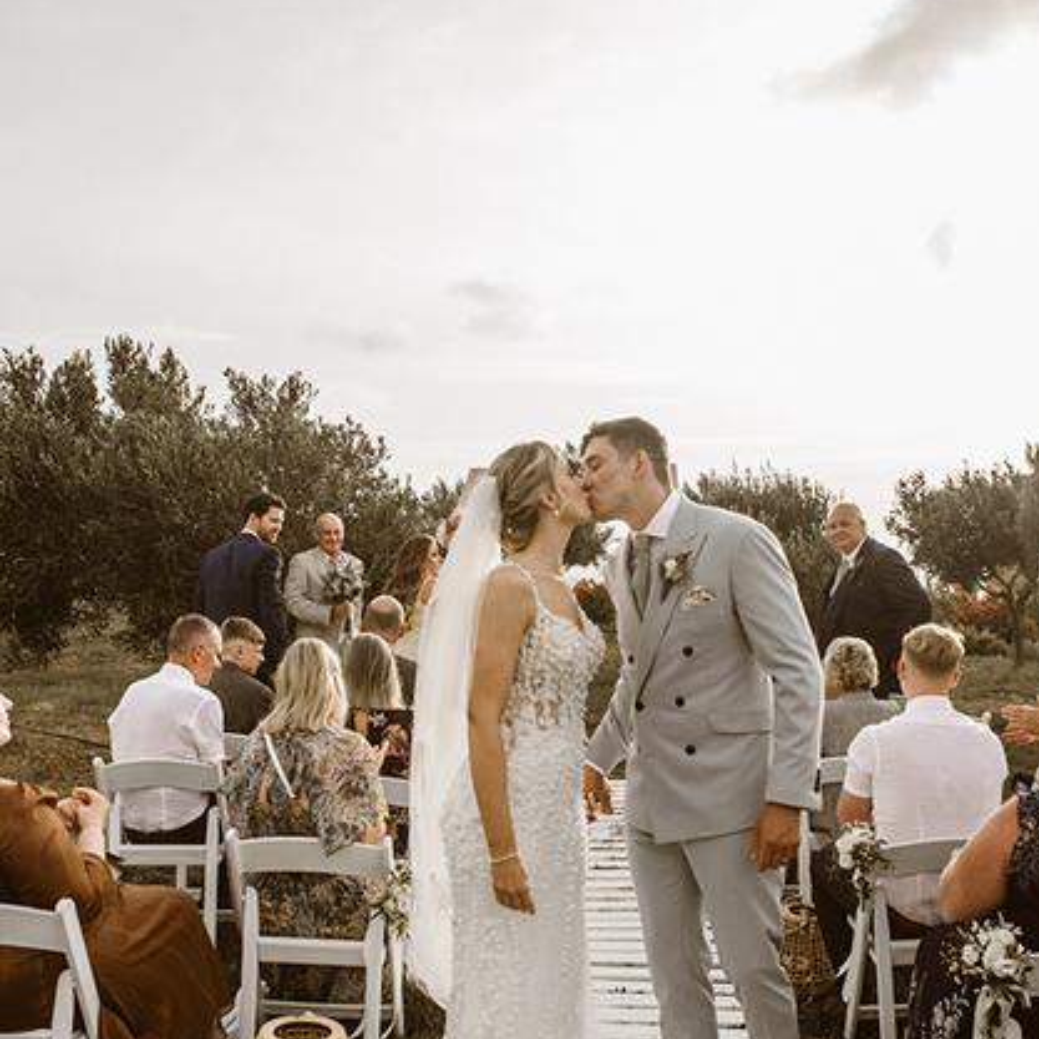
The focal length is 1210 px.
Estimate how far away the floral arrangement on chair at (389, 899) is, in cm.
446.1
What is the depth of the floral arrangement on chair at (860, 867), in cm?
459.0
